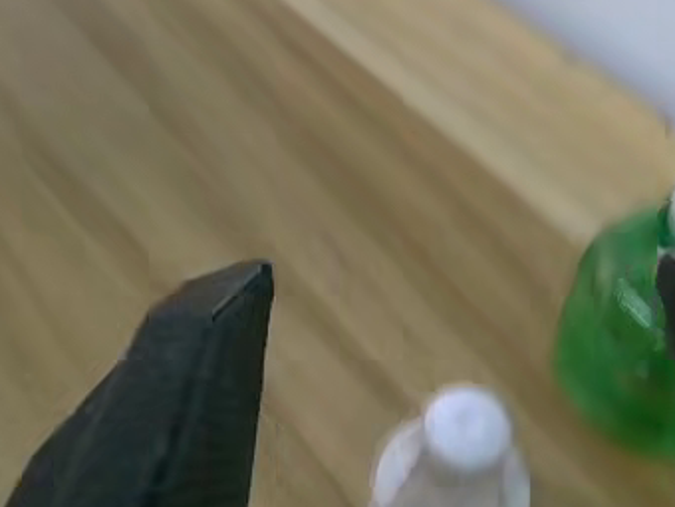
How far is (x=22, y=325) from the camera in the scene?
17.0cm

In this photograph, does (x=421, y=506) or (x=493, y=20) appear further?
(x=493, y=20)

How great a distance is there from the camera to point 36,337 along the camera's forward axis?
168 millimetres

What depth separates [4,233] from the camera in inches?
7.27

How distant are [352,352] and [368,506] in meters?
0.032

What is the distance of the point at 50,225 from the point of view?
186 millimetres

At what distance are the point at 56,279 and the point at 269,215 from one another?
49 millimetres

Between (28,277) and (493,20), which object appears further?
(493,20)

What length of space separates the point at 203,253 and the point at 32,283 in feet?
0.121

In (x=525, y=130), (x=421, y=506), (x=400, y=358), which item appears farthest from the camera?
(x=525, y=130)

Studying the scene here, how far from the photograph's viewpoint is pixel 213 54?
0.736 ft

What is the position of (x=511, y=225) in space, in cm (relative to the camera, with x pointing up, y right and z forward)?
(0.6, 4.2, 18.5)

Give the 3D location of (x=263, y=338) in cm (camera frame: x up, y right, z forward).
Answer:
(-1.1, -0.9, 9.8)

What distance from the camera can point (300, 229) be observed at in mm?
184

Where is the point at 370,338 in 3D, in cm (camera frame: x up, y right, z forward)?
(-1.8, 0.7, 16.6)

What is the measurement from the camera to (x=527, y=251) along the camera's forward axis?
0.180 metres

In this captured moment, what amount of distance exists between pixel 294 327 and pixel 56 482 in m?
0.104

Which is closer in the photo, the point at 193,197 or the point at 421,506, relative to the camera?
the point at 421,506

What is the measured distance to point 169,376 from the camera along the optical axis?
0.234 ft

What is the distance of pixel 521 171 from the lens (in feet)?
0.642

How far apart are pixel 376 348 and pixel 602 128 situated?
0.302ft

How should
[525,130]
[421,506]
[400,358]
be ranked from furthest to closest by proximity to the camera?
[525,130] → [400,358] → [421,506]

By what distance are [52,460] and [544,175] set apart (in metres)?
0.155
